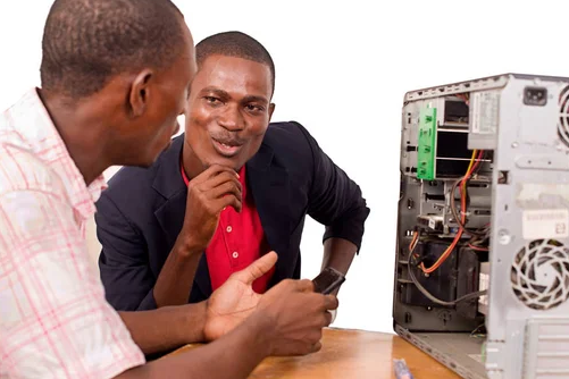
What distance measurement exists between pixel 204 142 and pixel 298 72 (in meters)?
1.49

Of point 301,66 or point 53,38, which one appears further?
point 301,66

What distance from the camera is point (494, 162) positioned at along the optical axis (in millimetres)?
1131

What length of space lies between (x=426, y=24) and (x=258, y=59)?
1511 millimetres

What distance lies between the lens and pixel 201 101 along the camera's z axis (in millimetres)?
1779

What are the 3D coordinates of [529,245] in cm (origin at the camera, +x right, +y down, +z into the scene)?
(41, 9, 115)

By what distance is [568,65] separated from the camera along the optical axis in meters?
2.98

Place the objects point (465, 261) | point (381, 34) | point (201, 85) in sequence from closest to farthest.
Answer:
point (465, 261), point (201, 85), point (381, 34)

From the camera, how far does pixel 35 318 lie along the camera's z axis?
2.97 ft

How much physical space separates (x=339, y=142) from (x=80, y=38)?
223 centimetres

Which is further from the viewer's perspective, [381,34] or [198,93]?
[381,34]

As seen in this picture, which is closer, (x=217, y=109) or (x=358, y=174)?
(x=217, y=109)

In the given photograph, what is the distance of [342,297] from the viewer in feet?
10.6

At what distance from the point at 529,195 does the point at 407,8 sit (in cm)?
215

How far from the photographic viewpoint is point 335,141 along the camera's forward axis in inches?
126

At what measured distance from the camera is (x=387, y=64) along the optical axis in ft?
10.4

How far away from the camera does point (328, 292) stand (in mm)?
1594

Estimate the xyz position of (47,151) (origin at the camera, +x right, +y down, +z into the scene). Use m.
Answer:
(-0.36, -0.06, 1.05)

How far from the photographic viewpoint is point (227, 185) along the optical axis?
64.6 inches

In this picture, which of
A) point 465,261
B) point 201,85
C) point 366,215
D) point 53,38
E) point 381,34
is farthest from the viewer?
point 381,34

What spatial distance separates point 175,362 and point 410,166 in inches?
31.1

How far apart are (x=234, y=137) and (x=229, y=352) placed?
31.8 inches

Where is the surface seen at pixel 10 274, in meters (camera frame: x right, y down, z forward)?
(-0.36, 0.11, 0.90)
